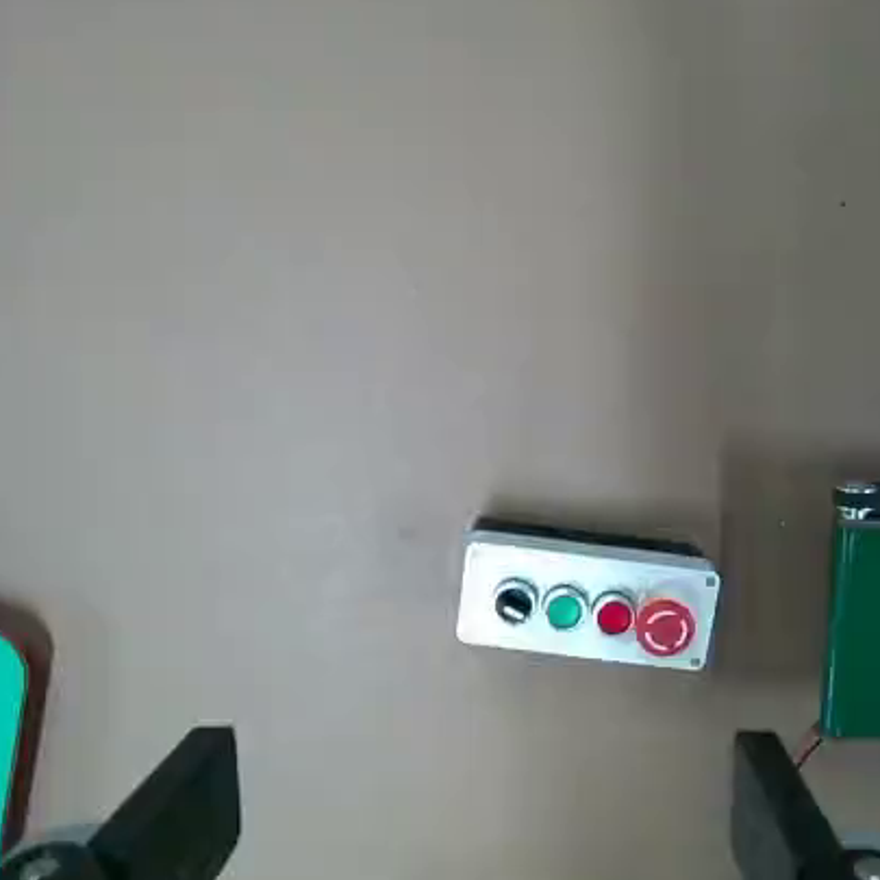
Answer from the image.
If an object sitting exactly at the photo's centre swapped places with the red button at pixel (665, 620), which way would the red button at pixel (665, 620) move, left or right? -> Left.
Of the right or left border of the picture, which does the red button at pixel (665, 620) sit away from? -> Left.
